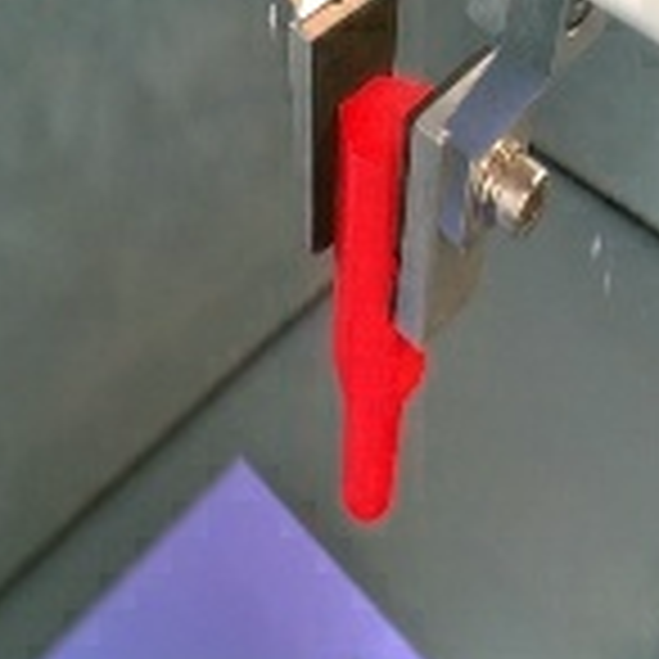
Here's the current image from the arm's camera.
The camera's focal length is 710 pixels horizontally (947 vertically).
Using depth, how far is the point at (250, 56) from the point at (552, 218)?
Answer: roughly 249 mm
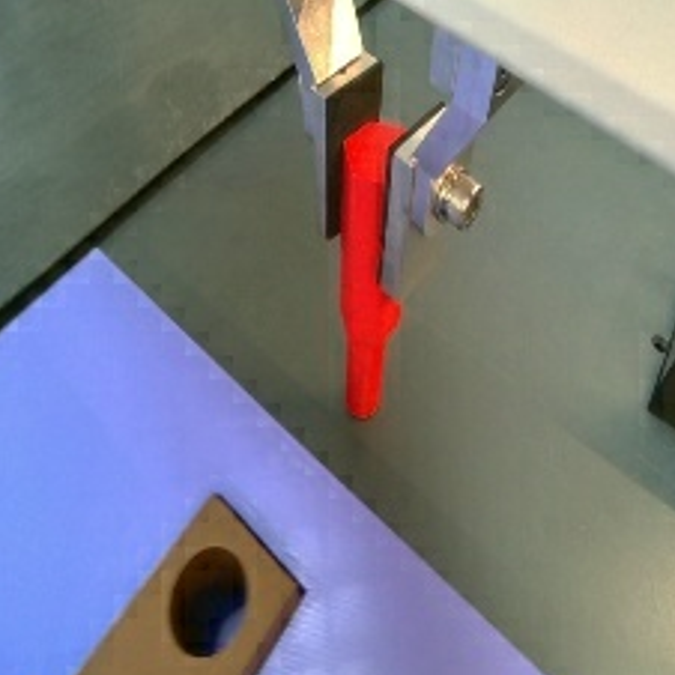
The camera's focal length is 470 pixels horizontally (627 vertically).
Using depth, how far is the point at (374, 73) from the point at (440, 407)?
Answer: roughly 112 mm
